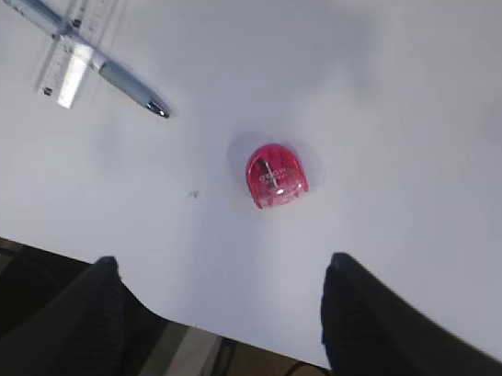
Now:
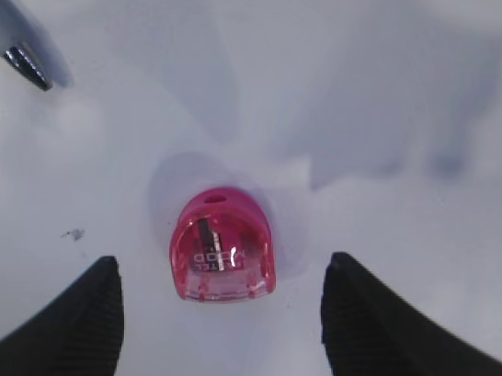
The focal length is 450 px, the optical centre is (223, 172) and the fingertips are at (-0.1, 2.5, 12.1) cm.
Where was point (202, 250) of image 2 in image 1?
[262, 173]
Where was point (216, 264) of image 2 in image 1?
[272, 180]
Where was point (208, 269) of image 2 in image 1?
[268, 183]
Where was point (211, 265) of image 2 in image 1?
[269, 180]
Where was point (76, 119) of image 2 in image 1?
[183, 130]
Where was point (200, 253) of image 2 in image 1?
[262, 175]
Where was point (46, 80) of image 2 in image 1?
[167, 113]
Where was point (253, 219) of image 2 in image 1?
[284, 149]
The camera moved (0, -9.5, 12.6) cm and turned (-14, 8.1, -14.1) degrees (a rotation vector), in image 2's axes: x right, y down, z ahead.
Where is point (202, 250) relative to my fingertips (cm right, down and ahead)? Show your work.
In image 1: (262, 173)
Lens distortion: small
With the camera's turn undone = (262, 173) rotated by (14, -8.1, 14.1) degrees = (211, 64)
Parallax in y = 64 - 250 = -186 px
Pixels from centre = 64 - 172 = -108 px
Depth = (focal length · move down - pixels from centre · move ahead) / parallax = (450 · (-9.5) - (-108) · 12.6) / (-186) = (-4275 - (-1360.8)) / (-186) = -2914.2 / (-186) = 15.7 cm
Right of the camera = (x - centre x) · depth / focal length = (202 - 223) · 15.7 / 450 = -0.7 cm
Down from the camera = (y - centre y) · depth / focal length = (250 - 172) · 15.7 / 450 = 2.7 cm
Offset = (right, down, depth) - fingertips = (-0.7, 2.7, 15.7) - (-0.1, 2.5, 12.1) = (-0.6, 0.2, 3.6) cm
Would the fingertips close on that exact spot? no
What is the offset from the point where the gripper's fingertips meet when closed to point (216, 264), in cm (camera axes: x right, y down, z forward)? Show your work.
In image 1: (272, 180)
Lens distortion: small
With the camera's turn undone = (272, 180) rotated by (14, -8.1, 14.1) degrees = (219, 74)
Parallax in y = 74 - 264 = -190 px
Pixels from centre = 74 - 172 = -98 px
Depth = (focal length · move down - pixels from centre · move ahead) / parallax = (450 · (-9.5) - (-98) · 12.6) / (-190) = (-4275 - (-1234.8)) / (-190) = -3040.2 / (-190) = 16.0 cm
Right of the camera = (x - centre x) · depth / focal length = (216 - 223) · 16.0 / 450 = -0.2 cm
Down from the camera = (y - centre y) · depth / focal length = (264 - 172) · 16.0 / 450 = 3.3 cm
Offset = (right, down, depth) - fingertips = (-0.2, 3.3, 16.0) - (-0.1, 2.5, 12.1) = (-0.1, 0.8, 3.9) cm
Would the fingertips close on that exact spot? no
